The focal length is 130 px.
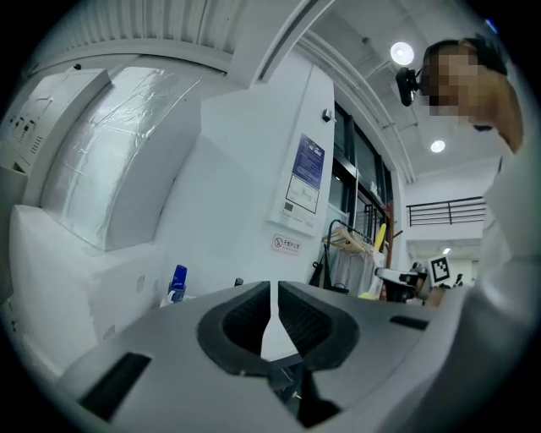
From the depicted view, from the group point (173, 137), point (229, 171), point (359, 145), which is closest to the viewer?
point (173, 137)

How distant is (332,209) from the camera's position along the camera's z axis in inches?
66.16

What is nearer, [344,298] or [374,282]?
[344,298]

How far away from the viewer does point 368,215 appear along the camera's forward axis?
226.9 centimetres

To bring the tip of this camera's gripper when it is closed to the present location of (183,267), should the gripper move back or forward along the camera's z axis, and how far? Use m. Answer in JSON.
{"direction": "forward", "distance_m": 0.358}

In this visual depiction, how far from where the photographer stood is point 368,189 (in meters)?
2.135

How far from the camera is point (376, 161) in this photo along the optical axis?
3.258 m

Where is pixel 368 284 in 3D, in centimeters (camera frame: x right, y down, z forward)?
(99.4, 70.7, 103.8)

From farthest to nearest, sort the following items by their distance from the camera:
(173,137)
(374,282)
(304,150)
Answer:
(304,150), (173,137), (374,282)

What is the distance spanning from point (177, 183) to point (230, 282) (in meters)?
0.644

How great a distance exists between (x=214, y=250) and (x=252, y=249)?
22.9 cm

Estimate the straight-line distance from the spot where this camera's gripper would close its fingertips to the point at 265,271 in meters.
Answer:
0.758

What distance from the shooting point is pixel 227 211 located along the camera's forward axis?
72.0cm

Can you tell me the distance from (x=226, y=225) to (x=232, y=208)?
0.105m

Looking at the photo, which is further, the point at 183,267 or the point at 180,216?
the point at 180,216

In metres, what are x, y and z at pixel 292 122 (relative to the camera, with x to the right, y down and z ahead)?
(0.190, -0.898, 1.040)

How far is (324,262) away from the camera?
923mm

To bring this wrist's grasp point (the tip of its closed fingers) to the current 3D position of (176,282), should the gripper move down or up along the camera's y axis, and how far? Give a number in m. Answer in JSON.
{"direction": "down", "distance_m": 0.231}

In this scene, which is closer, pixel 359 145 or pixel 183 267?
pixel 183 267

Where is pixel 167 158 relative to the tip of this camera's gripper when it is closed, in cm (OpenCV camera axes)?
(-43.7, -29.2, 30.0)

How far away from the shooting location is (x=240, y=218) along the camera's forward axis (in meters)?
0.754

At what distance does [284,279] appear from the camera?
0.860m

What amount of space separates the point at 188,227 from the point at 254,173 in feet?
1.708

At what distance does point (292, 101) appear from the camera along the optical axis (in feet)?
3.569

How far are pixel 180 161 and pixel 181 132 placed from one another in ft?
0.578

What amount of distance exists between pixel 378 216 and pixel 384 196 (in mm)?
780

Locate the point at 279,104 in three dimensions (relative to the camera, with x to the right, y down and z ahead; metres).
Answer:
(0.071, -1.089, 0.997)
